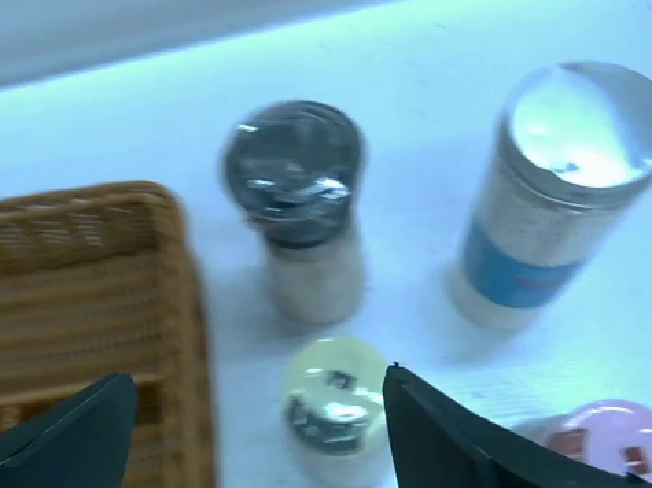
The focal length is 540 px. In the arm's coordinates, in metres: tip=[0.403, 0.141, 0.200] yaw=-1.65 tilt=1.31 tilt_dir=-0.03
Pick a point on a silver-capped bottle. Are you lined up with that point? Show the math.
Silver-capped bottle: at (589, 129)
Going straight down, the gripper lands at: (297, 437)
Gap right in the image ≈ 0.115 m
Gap up in the image ≈ 0.090 m
Image right, in the arm's axes = (cos(yaw), sin(yaw)) = (cos(-1.65), sin(-1.65)) = (-0.079, -0.997)
Image up, in the arm's axes = (-sin(yaw), cos(yaw)) = (0.997, -0.079)
Move = gap right · image right + gap up · image up = 0.115 · (-0.079, -0.997) + 0.090 · (0.997, -0.079) = (0.081, -0.122) m
Goal = tip + move = (0.403, 0.141) + (0.081, -0.122) = (0.484, 0.019) m
Distance to move = √(0.081² + (-0.122)²) = 0.146 m
Lined up (within 0.02 m)? 0.146 ≥ 0.02, so no
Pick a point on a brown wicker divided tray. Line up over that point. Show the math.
Brown wicker divided tray: at (55, 291)
Going straight down, the gripper lands at: (297, 437)
Gap right in the image ≈ -0.176 m
Gap up in the image ≈ 0.125 m
Image right, in the arm's axes = (cos(yaw), sin(yaw)) = (cos(-1.65), sin(-1.65)) = (-0.079, -0.997)
Image up, in the arm's axes = (-sin(yaw), cos(yaw)) = (0.997, -0.079)
Move = gap right · image right + gap up · image up = -0.176 · (-0.079, -0.997) + 0.125 · (0.997, -0.079) = (0.139, 0.166) m
Goal = tip + move = (0.403, 0.141) + (0.139, 0.166) = (0.542, 0.307) m
Distance to move = √(0.139² + 0.166²) = 0.217 m
Already lined up (within 0.02 m)? 0.217 ≥ 0.02, so no
